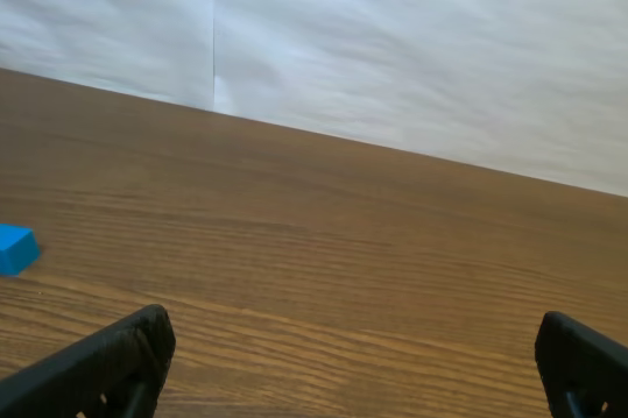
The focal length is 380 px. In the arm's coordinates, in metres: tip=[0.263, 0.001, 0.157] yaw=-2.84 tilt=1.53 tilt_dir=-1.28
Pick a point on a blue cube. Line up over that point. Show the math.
Blue cube: at (6, 247)
Going straight down, the gripper lands: below the picture
Gap right in the picture: about -0.236 m
Gap up in the picture: about 0.152 m
Picture right, in the arm's axes = (cos(yaw), sin(yaw)) = (cos(-2.84), sin(-2.84)) = (-0.955, -0.297)
Picture up, in the arm's axes = (-sin(yaw), cos(yaw)) = (0.297, -0.955)
Move = gap right * picture right + gap up * picture up = -0.236 * (-0.955, -0.297) + 0.152 * (0.297, -0.955) = (0.271, -0.075) m
New position = tip + move = (0.263, 0.001) + (0.271, -0.075) = (0.534, -0.074) m
Length of the move = sqrt(0.271^2 + (-0.075)^2) = 0.281 m
Lined up to begin with (within 0.02 m)? 0.281 >= 0.02, so no
